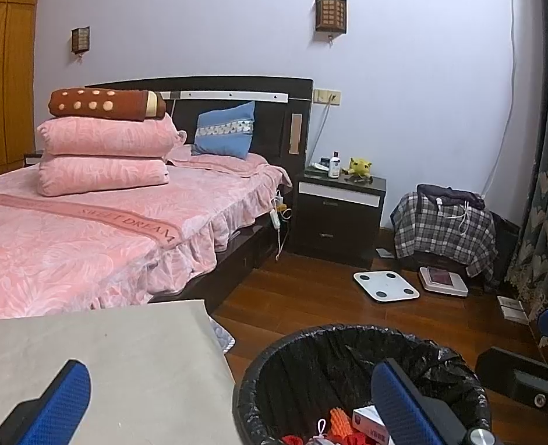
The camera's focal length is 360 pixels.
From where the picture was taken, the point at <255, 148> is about 2.3 m away.
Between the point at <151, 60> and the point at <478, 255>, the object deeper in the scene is the point at <151, 60>.
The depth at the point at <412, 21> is 1.9 m.
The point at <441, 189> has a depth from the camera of 2.0 m.
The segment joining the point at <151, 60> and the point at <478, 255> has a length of 2.6 m.
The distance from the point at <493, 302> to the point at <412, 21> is 1.7 m.
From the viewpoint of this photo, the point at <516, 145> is 1.8 m away.
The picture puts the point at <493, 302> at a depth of 1.7 m.
